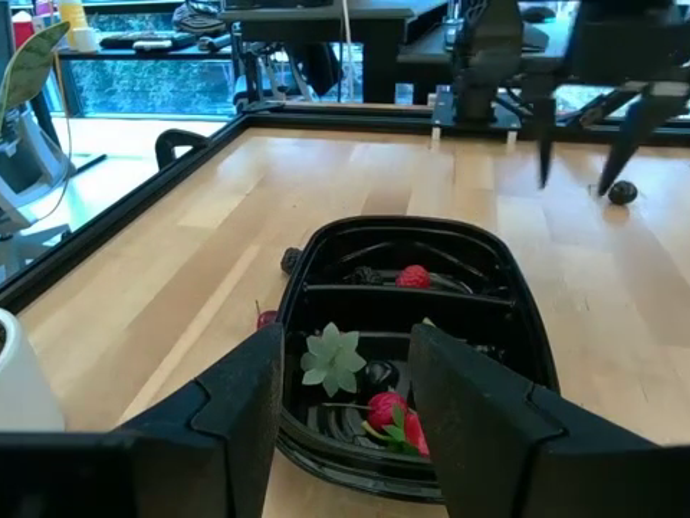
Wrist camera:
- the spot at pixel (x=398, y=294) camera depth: 0.32 m
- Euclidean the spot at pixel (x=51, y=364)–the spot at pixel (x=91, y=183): 2.50 m
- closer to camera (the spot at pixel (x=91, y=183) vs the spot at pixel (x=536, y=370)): the spot at pixel (x=536, y=370)
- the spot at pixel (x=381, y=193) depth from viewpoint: 0.54 m
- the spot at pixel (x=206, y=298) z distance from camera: 0.37 m
